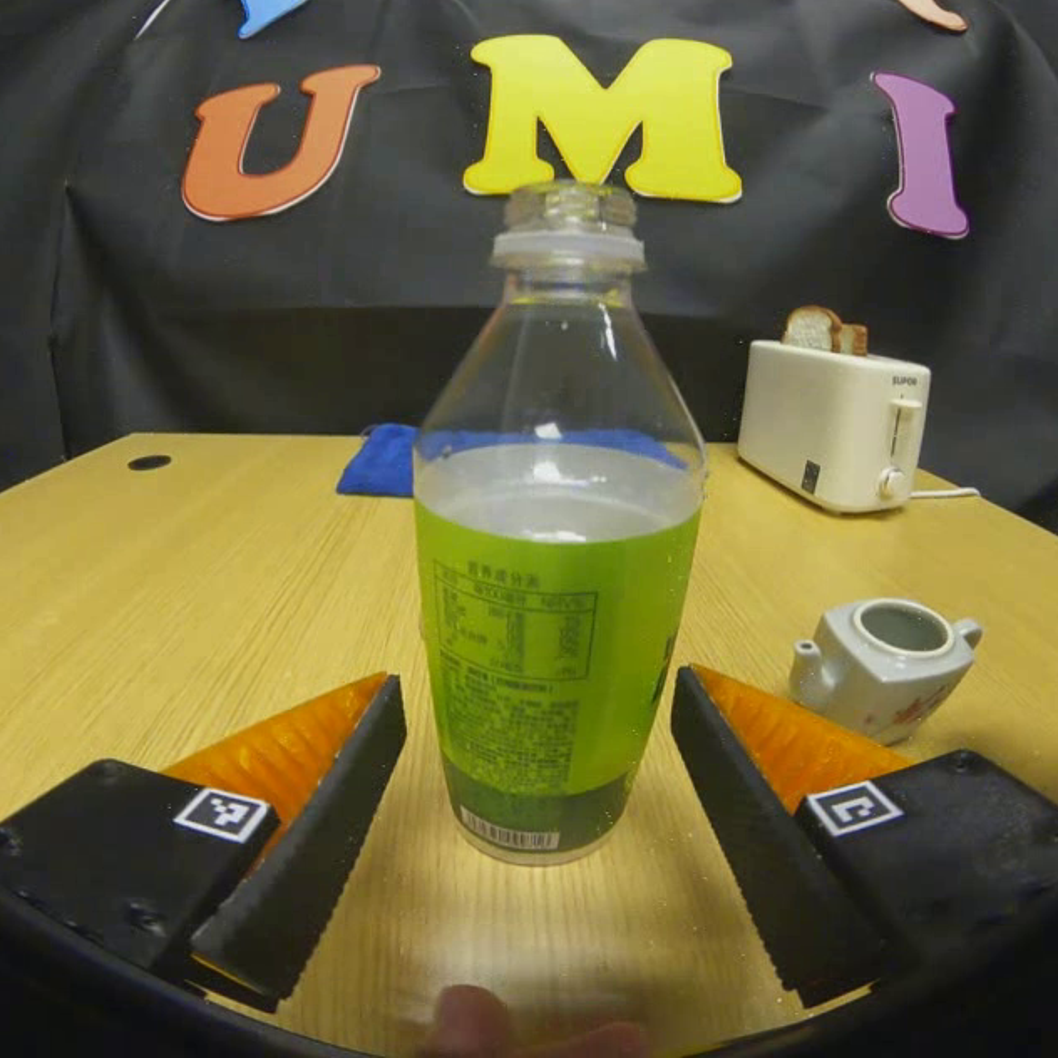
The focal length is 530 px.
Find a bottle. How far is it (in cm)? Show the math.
Location: (558, 449)
Opposite edges: (417, 522), (697, 522)
Size in pixels = 697 − 417 = 280 px
Real size ≈ 5.3 cm
Depth = focal length × real size / size in pixels = 530 × 5.3 / 280 = 10.0 cm
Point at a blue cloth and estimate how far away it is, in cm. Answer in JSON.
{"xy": [379, 469], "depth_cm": 48.0}
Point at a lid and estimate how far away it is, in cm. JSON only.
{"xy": [566, 218], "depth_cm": 9.0}
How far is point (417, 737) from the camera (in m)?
0.18
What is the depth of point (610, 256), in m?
0.09
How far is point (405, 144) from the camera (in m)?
0.51
